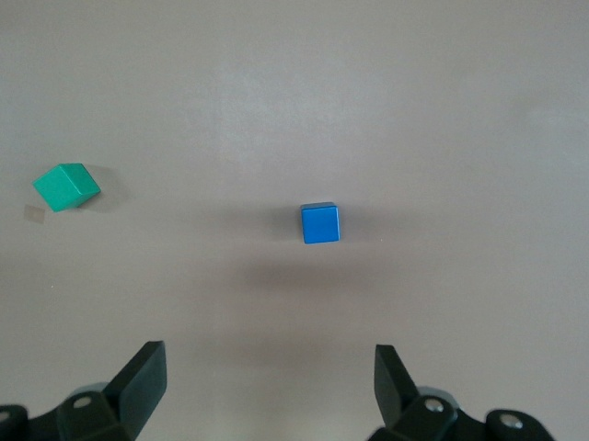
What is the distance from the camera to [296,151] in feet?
1.711

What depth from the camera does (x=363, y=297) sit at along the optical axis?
0.567 meters

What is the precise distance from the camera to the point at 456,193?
1.759 ft

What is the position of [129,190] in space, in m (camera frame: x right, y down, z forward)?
(-0.250, -0.047, 0.530)

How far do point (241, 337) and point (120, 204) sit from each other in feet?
0.924

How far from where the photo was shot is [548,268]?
1.841ft

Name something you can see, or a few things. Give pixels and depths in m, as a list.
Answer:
- blue cube [321, 223]: 0.493 m

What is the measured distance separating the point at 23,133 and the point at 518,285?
789 millimetres

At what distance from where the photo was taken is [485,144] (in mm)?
523

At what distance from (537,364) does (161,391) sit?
0.663m

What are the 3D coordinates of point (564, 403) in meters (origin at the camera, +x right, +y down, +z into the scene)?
(0.461, 0.314, 0.608)

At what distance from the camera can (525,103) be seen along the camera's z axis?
51.2 cm

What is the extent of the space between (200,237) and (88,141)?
0.212 m

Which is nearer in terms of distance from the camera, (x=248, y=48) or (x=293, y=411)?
(x=248, y=48)

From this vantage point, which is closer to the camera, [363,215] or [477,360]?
[363,215]

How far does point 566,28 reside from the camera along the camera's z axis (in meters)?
0.494

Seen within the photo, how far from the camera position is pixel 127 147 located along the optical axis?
51.8 cm
